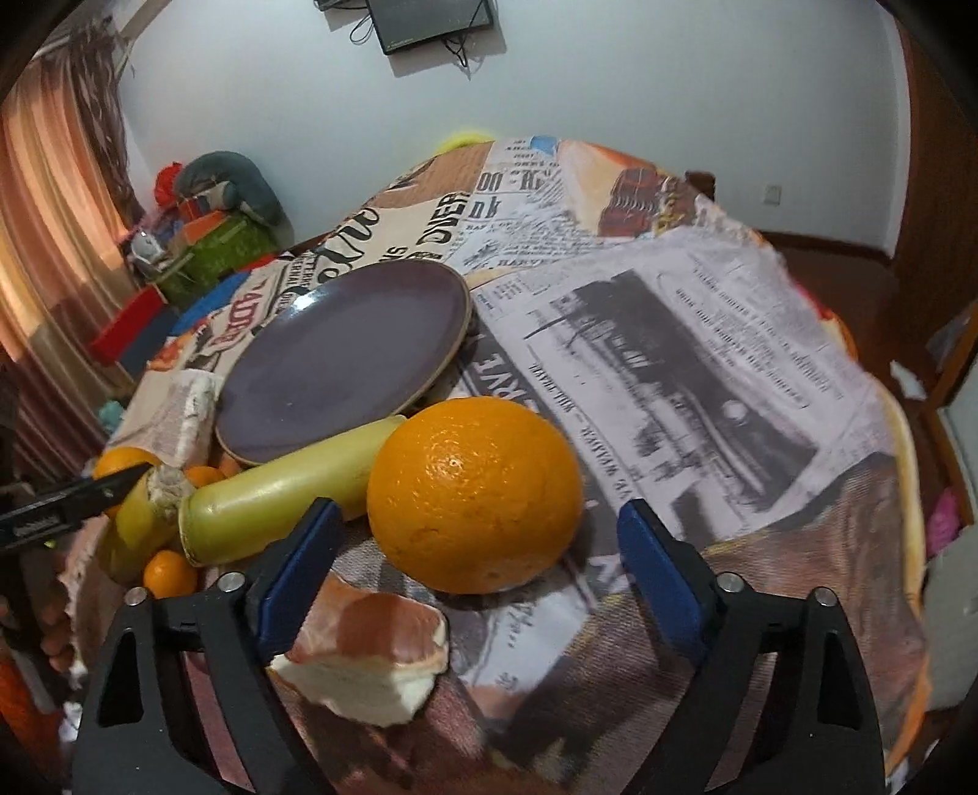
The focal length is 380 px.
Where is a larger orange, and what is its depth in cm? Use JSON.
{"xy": [474, 490], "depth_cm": 9.4}
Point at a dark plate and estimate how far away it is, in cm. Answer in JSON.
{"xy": [358, 346], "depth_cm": 25.0}
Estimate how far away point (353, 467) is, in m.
0.14
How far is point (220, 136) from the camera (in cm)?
109.8
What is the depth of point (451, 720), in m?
0.09
